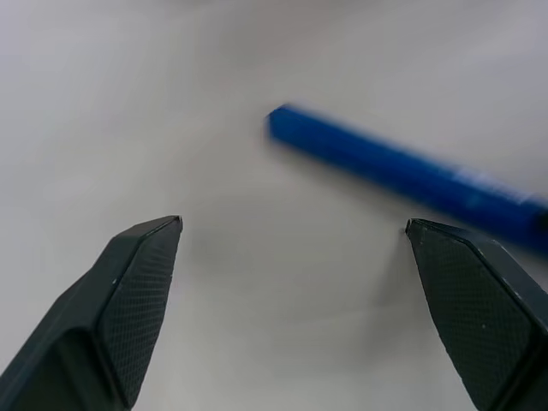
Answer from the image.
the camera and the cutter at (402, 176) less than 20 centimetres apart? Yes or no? Yes
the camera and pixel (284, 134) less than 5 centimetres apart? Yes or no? No
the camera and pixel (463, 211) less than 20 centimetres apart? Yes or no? Yes
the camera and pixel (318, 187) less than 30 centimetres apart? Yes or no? Yes
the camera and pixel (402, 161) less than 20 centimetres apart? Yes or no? Yes
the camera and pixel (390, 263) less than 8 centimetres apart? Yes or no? No
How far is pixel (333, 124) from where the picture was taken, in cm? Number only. 10.8
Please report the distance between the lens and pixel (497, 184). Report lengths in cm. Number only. 9.6
